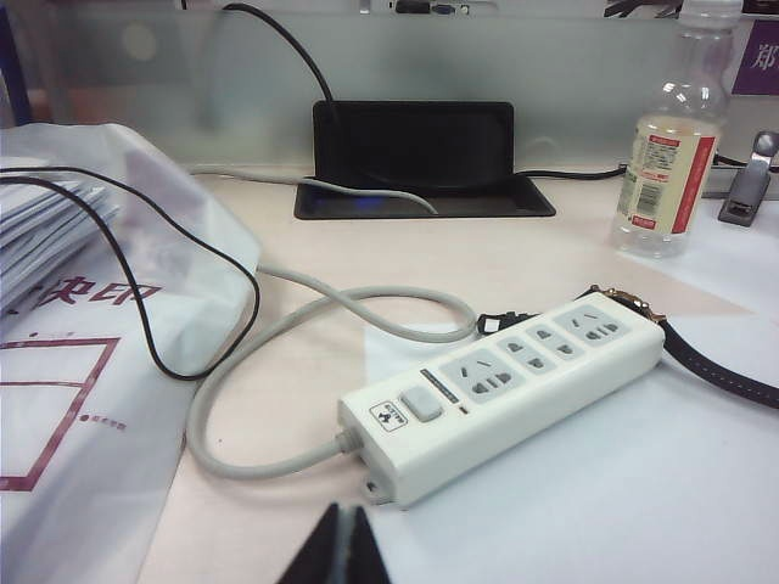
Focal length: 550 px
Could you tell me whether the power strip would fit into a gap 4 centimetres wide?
No
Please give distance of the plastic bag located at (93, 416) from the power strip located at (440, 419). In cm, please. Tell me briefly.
About 16.7 centimetres apart.
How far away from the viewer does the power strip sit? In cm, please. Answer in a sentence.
I'd say 26.6 centimetres.
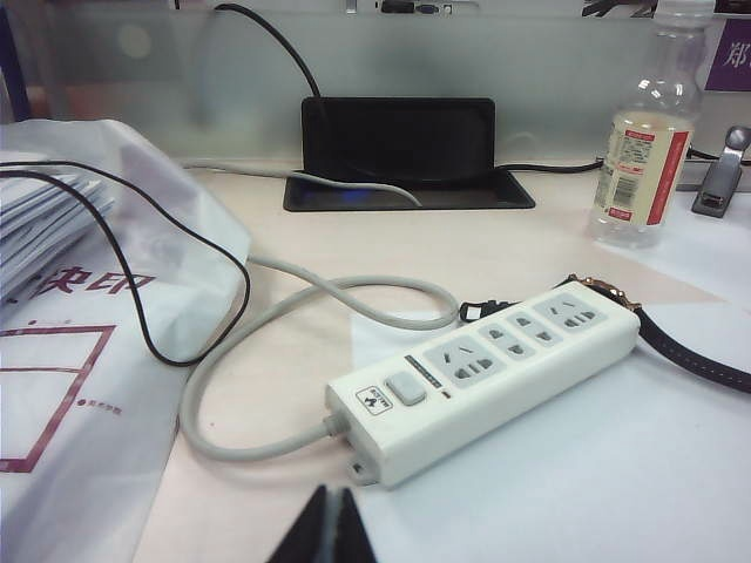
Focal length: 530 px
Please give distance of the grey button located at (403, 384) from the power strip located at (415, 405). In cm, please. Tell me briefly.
About 1.4 centimetres apart.
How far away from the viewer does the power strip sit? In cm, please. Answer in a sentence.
I'd say 26.6 centimetres.
